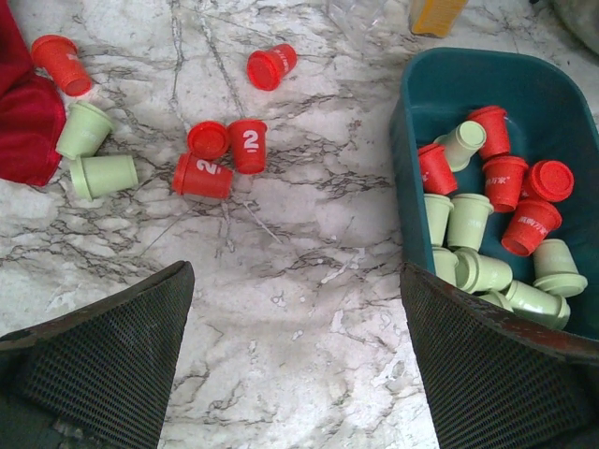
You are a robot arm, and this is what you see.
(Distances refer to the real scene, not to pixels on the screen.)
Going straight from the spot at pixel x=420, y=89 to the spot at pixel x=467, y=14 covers 16.8 cm.
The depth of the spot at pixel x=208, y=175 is 28.2 cm.
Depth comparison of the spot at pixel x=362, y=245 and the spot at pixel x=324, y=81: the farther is the spot at pixel x=324, y=81.
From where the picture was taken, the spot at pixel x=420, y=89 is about 33.9 cm away.
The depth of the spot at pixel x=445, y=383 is 10.5 cm.
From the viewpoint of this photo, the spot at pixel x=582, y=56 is 42.2 cm away.
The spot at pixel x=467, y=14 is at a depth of 42.3 cm.
